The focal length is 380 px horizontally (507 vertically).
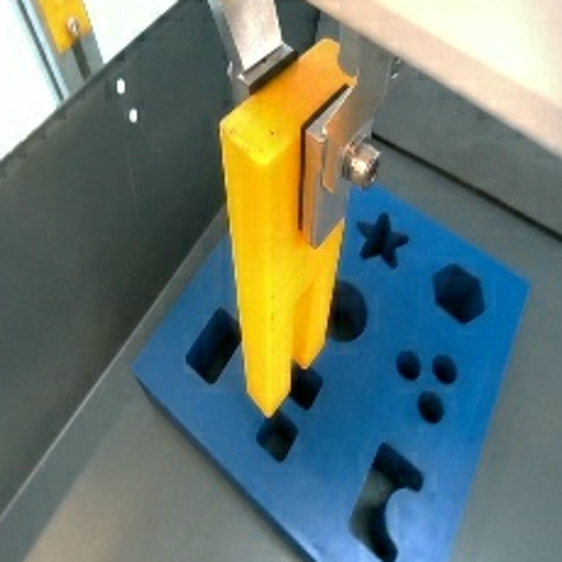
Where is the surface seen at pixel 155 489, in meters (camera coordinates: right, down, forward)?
(-0.097, 0.120, 0.291)

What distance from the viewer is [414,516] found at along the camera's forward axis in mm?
240

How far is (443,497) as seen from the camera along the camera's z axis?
0.245 m

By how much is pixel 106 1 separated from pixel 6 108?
10.0cm

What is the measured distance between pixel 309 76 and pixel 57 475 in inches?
11.80

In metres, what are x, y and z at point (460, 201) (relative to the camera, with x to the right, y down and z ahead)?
(0.193, -0.064, 0.411)

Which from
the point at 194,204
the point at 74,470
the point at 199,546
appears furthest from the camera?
the point at 194,204

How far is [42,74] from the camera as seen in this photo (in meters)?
0.301

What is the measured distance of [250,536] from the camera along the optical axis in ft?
0.913

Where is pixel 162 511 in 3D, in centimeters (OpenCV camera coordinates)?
(-8.9, 13.0, 28.4)

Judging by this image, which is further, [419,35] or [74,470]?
[74,470]

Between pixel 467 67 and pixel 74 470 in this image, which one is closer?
pixel 467 67

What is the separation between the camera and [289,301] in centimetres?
17.0

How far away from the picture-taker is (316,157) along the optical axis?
0.377 feet

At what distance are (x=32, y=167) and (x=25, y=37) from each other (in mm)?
95

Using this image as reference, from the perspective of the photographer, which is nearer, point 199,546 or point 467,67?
point 467,67

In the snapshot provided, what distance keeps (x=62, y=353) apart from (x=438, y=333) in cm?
29.2

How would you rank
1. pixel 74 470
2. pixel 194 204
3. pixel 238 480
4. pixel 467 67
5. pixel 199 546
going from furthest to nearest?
pixel 194 204 > pixel 74 470 > pixel 199 546 > pixel 238 480 > pixel 467 67

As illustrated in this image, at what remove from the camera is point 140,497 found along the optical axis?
11.35 inches

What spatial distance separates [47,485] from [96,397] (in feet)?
0.193

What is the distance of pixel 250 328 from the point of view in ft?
0.582

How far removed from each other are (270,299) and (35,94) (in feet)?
0.877

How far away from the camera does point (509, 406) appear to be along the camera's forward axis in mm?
320
